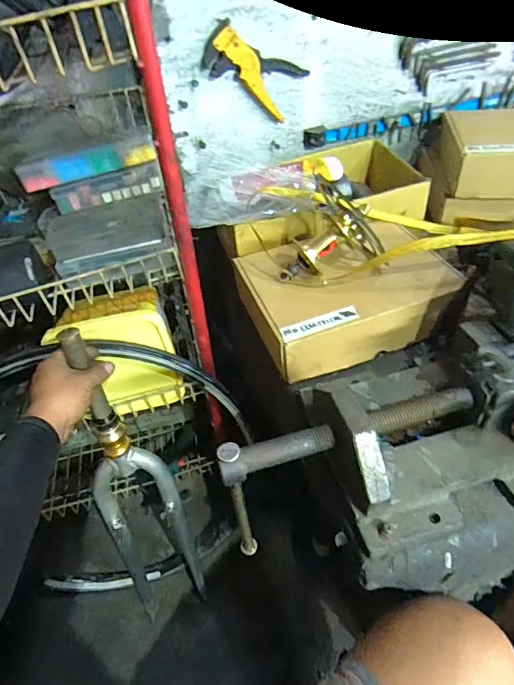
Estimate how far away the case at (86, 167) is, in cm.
64.4
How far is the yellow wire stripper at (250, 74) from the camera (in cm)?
70.2
